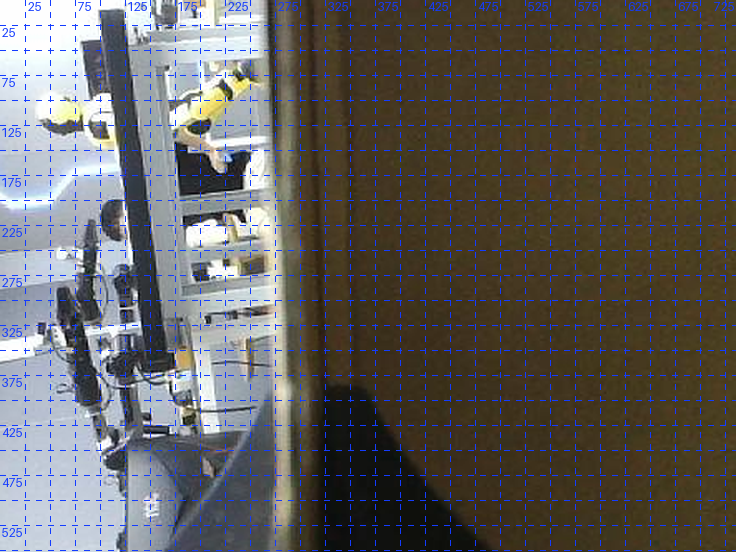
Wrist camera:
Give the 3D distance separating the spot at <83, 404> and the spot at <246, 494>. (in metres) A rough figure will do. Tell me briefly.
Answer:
Straight line: 2.0 metres.
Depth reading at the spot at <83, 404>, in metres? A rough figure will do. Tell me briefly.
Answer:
Somewhere near 1.9 metres.
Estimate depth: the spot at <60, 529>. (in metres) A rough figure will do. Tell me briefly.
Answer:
Around 3.4 metres.
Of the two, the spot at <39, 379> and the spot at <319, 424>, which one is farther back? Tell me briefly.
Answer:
It's the spot at <39, 379>.
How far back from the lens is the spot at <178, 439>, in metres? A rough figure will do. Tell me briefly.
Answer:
I'd say 1.7 metres.
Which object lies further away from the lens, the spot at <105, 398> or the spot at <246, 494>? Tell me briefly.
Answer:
The spot at <105, 398> is more distant.
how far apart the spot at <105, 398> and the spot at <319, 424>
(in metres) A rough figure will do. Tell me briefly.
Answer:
It comes to 2.0 metres.
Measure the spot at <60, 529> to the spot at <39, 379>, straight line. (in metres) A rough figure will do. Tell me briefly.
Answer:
It comes to 1.1 metres.
